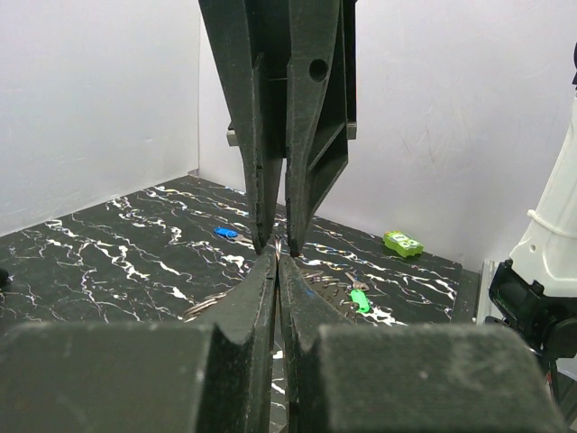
From where the picture was taken, the spot at (233, 119) is about 6.3 inches away.
The range from the camera to the spot at (237, 129) is 6.3 inches.
In this image, the spot at (85, 42) is behind the spot at (517, 317) by roughly 10.1 inches.
